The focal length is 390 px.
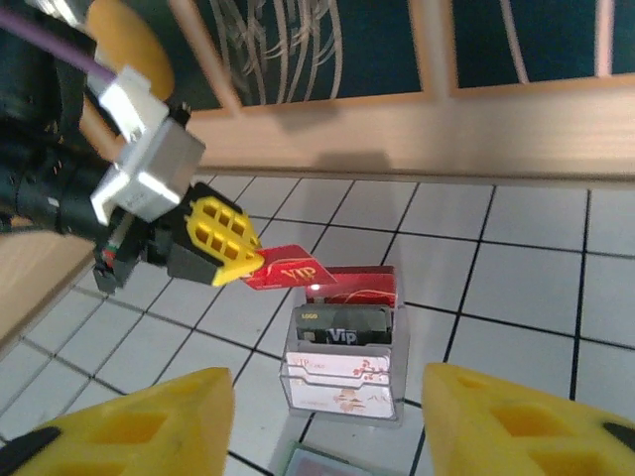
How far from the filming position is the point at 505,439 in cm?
5.9

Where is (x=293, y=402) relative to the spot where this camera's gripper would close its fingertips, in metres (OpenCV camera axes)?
(-0.025, 0.116, 0.275)

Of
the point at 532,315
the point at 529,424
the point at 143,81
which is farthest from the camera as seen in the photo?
the point at 532,315

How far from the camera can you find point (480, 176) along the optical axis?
53.7 centimetres

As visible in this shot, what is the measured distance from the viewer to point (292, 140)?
65.5 cm

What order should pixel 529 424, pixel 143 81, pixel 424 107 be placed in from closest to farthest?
pixel 529 424
pixel 143 81
pixel 424 107

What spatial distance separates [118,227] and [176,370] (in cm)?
27.7

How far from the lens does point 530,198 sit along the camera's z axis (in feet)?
1.515

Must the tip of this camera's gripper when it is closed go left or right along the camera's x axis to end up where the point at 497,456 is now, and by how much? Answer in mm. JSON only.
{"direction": "right", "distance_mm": 24}

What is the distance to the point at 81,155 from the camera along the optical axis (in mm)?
245

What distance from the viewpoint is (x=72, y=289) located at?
642mm

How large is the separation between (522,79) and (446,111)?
0.301 feet

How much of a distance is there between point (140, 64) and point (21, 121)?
0.535m

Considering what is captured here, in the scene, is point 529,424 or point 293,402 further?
point 293,402

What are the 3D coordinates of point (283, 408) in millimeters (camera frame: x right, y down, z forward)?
(-33, 161, 379)

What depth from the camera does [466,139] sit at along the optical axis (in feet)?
1.674

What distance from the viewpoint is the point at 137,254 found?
236mm

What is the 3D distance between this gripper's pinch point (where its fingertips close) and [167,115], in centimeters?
16.8

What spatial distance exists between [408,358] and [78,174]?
0.310 metres

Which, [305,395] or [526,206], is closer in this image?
[305,395]

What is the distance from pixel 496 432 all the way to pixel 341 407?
0.312 meters

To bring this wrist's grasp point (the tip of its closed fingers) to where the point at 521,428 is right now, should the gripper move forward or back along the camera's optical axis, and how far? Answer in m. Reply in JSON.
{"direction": "back", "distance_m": 0.022}

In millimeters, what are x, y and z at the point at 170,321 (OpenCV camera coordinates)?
(-194, 105, 516)

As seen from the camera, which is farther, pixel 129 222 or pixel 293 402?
pixel 293 402

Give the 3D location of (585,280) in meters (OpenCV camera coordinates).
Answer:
(0.256, 0.036, 0.370)

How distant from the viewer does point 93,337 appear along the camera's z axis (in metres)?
0.539

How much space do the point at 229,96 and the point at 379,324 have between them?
47.9cm
